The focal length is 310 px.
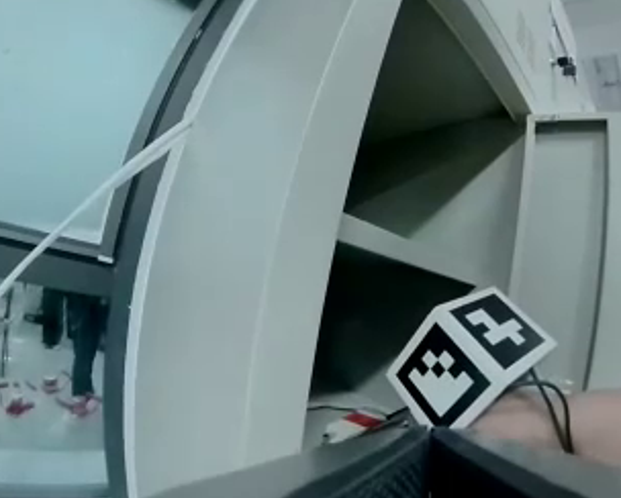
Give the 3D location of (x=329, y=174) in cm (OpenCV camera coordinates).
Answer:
(0.8, -3.5, 14.6)

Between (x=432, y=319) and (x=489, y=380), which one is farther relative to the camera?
(x=432, y=319)

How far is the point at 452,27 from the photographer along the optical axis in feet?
0.779

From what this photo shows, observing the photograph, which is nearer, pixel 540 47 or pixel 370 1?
pixel 370 1

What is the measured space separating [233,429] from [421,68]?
0.382 m

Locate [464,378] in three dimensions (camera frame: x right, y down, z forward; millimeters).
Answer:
(82, 74, 148)

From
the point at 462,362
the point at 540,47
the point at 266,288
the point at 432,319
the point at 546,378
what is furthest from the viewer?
the point at 540,47

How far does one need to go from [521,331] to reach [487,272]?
19.1 centimetres

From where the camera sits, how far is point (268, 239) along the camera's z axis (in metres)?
0.137

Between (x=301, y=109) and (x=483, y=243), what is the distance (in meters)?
0.299

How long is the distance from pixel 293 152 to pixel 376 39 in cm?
8.7

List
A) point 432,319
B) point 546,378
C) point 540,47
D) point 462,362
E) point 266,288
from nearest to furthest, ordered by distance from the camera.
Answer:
point 266,288
point 462,362
point 432,319
point 546,378
point 540,47

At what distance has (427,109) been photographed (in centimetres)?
40.9

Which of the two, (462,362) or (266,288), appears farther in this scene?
(462,362)

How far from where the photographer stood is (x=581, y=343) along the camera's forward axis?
217 mm

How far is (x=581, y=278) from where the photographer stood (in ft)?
0.762

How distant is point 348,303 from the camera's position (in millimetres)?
532

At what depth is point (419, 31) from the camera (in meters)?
0.262

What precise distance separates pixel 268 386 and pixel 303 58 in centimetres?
17.4

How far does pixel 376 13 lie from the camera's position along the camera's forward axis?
15.7 cm

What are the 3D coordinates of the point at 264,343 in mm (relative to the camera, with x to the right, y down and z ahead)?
(-20, 38, 129)

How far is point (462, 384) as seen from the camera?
14.8 centimetres

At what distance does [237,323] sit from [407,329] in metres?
0.325
